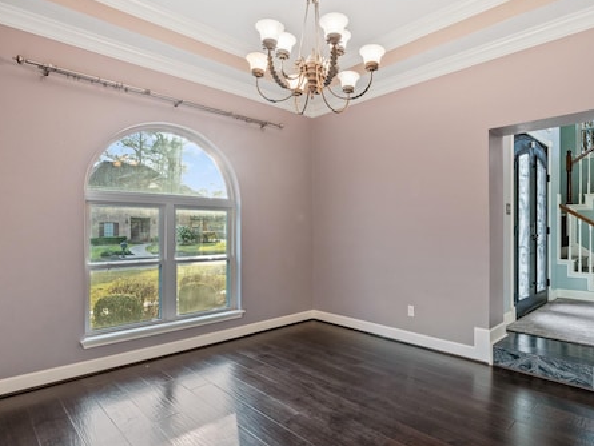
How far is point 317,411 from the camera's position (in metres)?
2.47

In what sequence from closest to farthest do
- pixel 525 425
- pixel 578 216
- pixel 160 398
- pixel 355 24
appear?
pixel 525 425
pixel 160 398
pixel 355 24
pixel 578 216

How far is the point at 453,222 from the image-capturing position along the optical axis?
3.46 m

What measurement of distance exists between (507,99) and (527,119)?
10.7 inches

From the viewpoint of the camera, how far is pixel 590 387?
8.29 ft

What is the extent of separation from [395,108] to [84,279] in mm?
3575

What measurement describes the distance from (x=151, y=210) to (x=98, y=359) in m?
1.47

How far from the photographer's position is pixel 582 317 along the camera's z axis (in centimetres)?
397

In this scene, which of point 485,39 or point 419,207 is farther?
point 419,207

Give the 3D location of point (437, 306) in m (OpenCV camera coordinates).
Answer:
(1.50, 0.89, 3.58)

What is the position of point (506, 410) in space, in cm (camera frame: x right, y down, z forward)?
(149, 134, 233)

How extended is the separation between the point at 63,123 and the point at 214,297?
2.22m

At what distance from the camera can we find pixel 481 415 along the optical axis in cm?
228

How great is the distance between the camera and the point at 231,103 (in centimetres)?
424

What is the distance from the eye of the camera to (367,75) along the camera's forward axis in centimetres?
410

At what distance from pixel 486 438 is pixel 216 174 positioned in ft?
11.8

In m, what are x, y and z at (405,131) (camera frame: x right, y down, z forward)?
(1.23, -1.03, 3.89)

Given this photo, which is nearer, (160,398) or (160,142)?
(160,398)

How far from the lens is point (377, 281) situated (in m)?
4.19

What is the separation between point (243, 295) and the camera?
14.2 feet

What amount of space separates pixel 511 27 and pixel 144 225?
3851 millimetres

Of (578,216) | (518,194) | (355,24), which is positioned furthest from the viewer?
(578,216)
